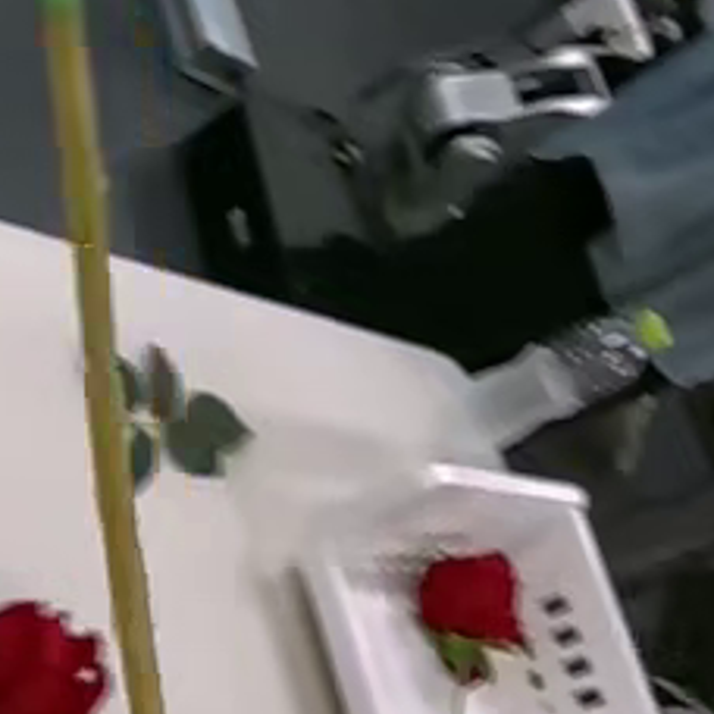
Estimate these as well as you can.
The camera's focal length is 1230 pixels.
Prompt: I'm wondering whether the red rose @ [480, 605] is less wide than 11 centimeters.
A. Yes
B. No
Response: A. Yes

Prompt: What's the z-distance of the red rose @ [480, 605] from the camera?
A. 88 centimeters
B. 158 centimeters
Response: A. 88 centimeters

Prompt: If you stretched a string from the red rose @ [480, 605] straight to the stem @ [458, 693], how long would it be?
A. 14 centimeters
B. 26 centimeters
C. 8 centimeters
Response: C. 8 centimeters

